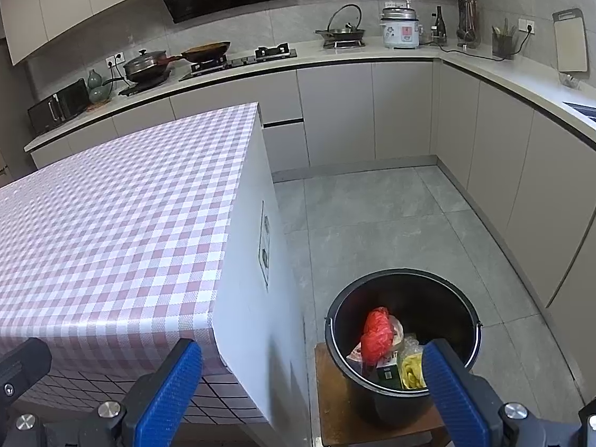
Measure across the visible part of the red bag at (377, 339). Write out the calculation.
True size ~ 9.7 cm
Endpoints: (377, 308), (377, 363)
Size in pixels = 363 - 308 = 55 px
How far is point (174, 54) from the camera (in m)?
1.917
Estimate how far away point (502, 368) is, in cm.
101.9
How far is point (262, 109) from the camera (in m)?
1.784
